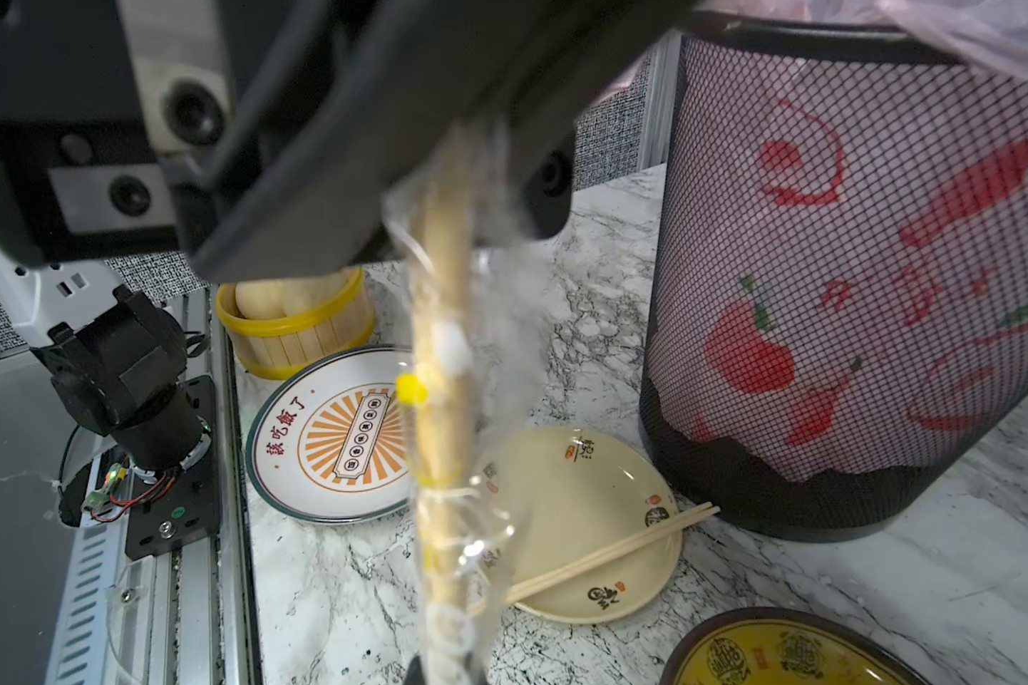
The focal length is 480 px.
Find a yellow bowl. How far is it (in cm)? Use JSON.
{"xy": [280, 346], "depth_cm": 49.4}
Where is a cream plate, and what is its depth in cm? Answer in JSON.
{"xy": [328, 440], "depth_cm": 44.6}
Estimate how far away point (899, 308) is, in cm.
20.8
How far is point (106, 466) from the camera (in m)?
0.46
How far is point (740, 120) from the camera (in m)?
0.21
